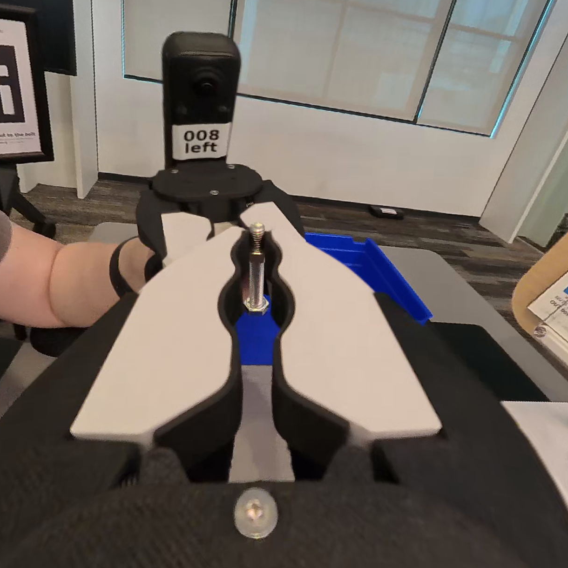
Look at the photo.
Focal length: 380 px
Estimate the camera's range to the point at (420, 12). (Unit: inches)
101.7
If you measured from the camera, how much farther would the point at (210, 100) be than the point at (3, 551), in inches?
6.6
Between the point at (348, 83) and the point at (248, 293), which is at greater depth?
point at (348, 83)
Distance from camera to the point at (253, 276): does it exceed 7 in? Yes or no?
No
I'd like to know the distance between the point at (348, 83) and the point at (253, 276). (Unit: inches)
121.0
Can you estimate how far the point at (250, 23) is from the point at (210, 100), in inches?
109.6
